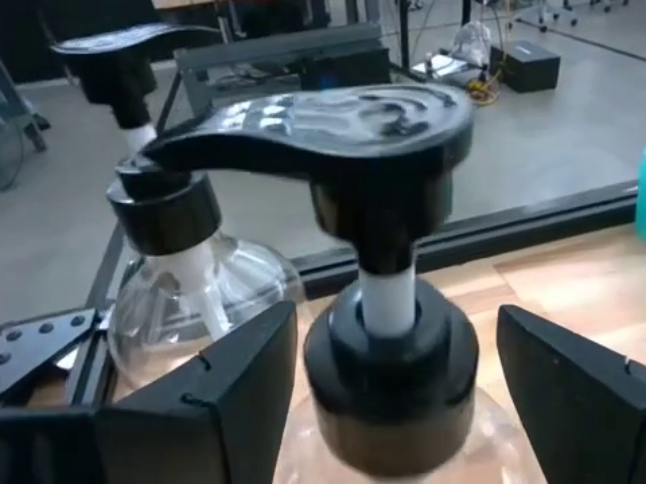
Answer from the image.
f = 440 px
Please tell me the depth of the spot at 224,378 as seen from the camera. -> roughly 6.8 cm
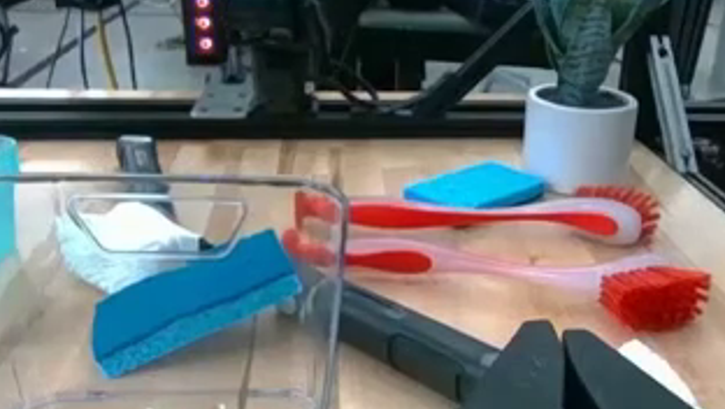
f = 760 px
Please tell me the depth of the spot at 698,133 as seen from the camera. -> roughly 83.1 cm
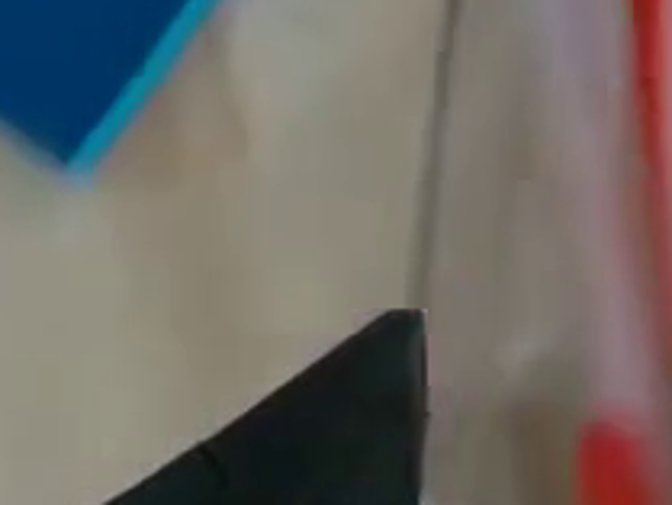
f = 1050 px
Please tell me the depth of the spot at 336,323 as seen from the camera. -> roughly 27.1 cm
